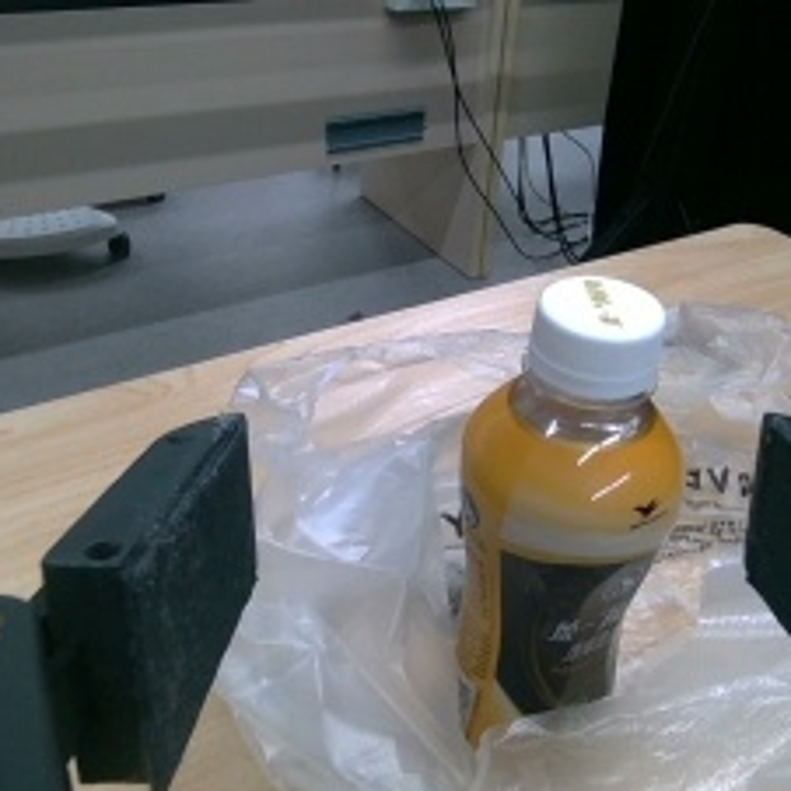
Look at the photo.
[request] Determine whether the bottle is down or up from the white cap at (596, 316) in the image.
[reply] down
[request] width of the white cap at (596, 316) less than 1 cm?
[reply] no
